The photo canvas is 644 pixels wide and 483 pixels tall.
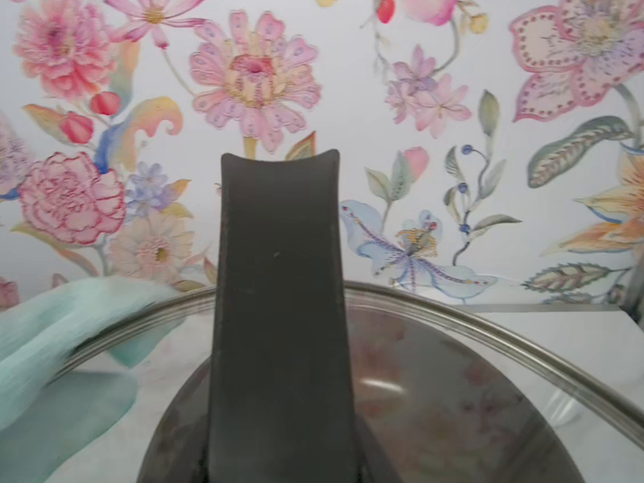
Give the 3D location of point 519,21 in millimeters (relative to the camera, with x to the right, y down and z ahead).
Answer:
(195, -206, 397)

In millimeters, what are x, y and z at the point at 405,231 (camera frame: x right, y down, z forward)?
(108, -15, 528)

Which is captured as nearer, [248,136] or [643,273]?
[248,136]

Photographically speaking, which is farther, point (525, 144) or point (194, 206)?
point (194, 206)

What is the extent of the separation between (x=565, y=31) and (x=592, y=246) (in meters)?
0.26

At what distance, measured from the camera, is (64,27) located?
381 millimetres

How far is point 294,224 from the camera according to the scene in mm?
100

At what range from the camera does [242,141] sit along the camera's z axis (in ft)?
1.50

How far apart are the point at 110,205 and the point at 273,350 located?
19.79 inches

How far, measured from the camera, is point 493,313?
21.57 inches

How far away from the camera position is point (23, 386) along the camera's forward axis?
0.14m

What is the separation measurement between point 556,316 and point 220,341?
0.55m

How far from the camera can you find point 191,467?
0.251 ft

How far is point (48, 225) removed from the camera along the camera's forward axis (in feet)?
1.65

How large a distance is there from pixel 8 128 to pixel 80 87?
11.9 cm

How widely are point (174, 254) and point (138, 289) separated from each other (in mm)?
372

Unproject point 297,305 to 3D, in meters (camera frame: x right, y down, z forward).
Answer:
(-0.006, 0.013, 0.089)

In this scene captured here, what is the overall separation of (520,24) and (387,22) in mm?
132

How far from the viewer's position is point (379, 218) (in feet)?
1.70

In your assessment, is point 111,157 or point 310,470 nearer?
point 310,470

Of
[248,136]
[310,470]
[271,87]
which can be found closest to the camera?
[310,470]

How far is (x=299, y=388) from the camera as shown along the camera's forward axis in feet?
0.26

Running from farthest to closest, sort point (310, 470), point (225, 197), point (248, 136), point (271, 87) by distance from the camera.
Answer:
point (248, 136), point (271, 87), point (225, 197), point (310, 470)
